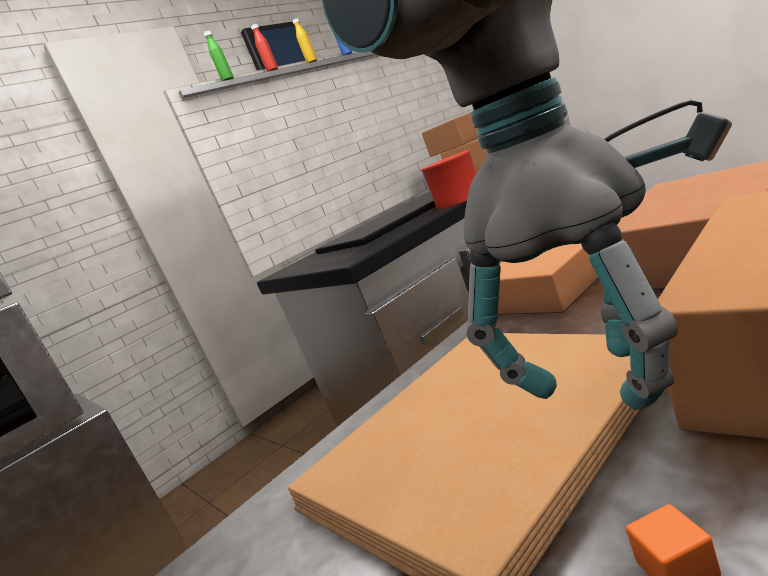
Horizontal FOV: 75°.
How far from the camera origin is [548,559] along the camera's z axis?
512 mm

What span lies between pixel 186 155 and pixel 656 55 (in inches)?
109.06

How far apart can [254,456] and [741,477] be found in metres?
2.885

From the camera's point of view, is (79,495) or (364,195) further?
(364,195)

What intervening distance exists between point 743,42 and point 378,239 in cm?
206.7

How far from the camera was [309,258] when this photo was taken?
2483mm

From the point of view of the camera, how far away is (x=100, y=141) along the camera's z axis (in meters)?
2.816

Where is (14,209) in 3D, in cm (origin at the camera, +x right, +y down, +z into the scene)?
(-192.7, -40.9, 262.7)

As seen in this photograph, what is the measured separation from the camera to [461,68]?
0.312 metres

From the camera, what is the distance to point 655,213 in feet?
3.301

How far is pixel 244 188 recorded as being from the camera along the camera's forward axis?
2.405m

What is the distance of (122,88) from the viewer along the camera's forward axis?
9.538 ft

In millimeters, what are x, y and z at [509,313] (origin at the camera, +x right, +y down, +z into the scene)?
(287, 58, 1153)

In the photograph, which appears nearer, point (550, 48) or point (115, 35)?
point (550, 48)

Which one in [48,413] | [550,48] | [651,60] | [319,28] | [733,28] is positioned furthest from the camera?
[319,28]

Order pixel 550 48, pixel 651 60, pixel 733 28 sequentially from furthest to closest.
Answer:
pixel 651 60 → pixel 733 28 → pixel 550 48

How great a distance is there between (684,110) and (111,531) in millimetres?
3413

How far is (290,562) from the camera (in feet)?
2.150

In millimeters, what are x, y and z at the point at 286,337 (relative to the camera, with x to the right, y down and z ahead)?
(-673, 342, 3479)

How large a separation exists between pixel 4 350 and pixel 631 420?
1.974m

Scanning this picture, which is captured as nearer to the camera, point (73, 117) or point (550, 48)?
point (550, 48)

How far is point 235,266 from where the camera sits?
128.96 inches

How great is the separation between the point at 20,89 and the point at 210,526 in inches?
97.96
